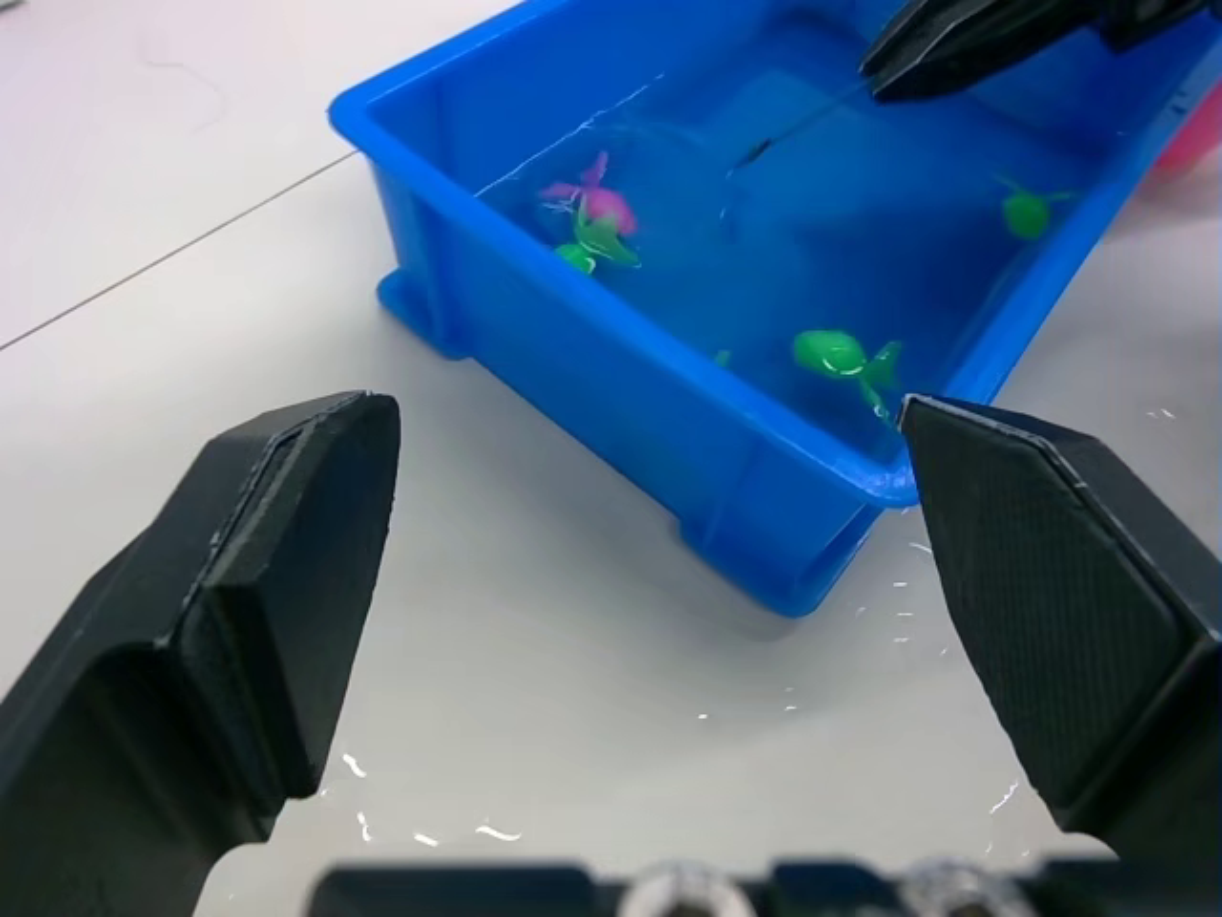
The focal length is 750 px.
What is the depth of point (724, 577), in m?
0.23
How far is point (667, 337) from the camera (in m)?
0.18
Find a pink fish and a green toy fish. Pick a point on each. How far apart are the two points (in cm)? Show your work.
Pink fish: pixel (604, 201), depth ~ 28.8 cm
Green toy fish: pixel (833, 354), depth ~ 24.7 cm
Offset in the image plane ~ 10.0 cm
Depth offset = 28.8 - 24.7 = 4.1 cm
Straight-line distance = sqrt(offset in the image plane**2 + depth offset**2) = sqrt(10.0**2 + 4.1**2) = 10.8 cm
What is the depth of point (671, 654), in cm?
22.0
